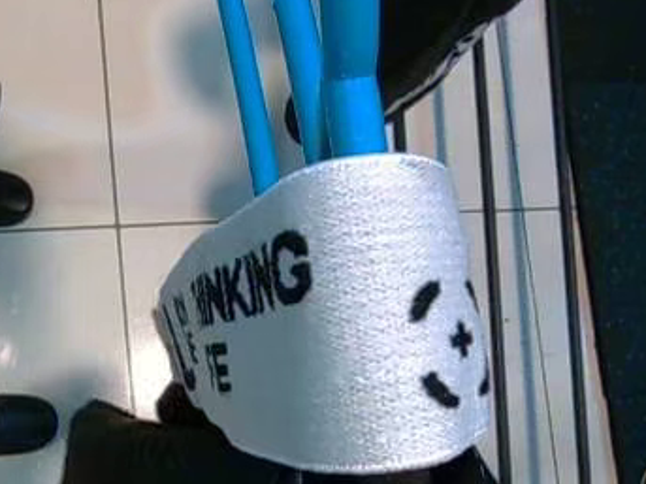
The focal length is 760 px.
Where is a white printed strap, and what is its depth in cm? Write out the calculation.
Pixel: (319, 322)
Edge pixels: (292, 175), (346, 471)
Span in the image = √((346 − 292)² + (471 − 175)²) = 301 px
Physical span ≈ 2.9 cm
Depth = focal length × physical span ÷ span in the image = 760 × 2.9 ÷ 301 = 7.3 cm
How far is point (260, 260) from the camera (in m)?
0.08
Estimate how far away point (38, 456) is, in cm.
71.0
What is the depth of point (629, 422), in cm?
102.6
